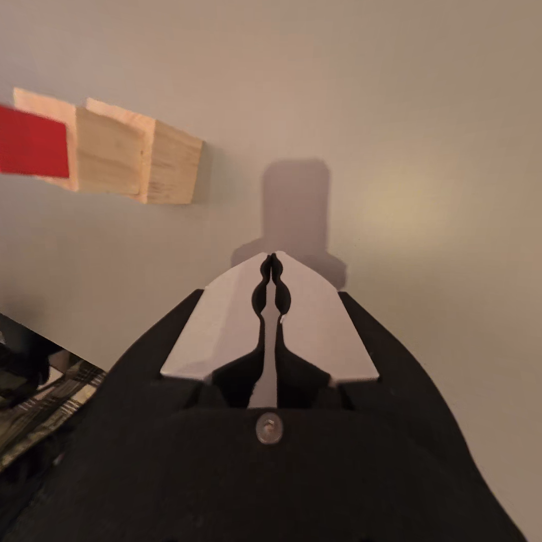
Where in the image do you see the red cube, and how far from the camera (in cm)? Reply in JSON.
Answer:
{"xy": [32, 143], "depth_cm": 9.6}

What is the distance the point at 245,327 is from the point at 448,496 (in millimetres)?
59

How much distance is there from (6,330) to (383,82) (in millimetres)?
697

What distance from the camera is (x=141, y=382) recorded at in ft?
0.201

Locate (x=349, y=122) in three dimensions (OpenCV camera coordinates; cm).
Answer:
(5.1, -9.7, 14.8)

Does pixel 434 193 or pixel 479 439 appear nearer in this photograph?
pixel 434 193

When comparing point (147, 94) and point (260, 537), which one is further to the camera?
point (147, 94)

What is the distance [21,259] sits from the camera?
287 millimetres

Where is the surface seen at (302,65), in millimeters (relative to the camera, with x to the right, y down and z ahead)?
(20, -132, 147)

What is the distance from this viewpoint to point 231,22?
15.1 cm

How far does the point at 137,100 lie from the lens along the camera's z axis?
0.185 m

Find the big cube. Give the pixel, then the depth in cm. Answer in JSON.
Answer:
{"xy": [173, 170], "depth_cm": 16.1}

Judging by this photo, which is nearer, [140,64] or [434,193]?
[434,193]

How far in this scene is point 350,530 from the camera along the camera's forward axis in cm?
3.7

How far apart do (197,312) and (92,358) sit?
12.69 inches

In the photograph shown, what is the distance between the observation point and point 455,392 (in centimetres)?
17.8

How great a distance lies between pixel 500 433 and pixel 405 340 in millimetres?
103

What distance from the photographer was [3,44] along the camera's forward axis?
0.673 ft

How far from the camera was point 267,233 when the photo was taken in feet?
0.610
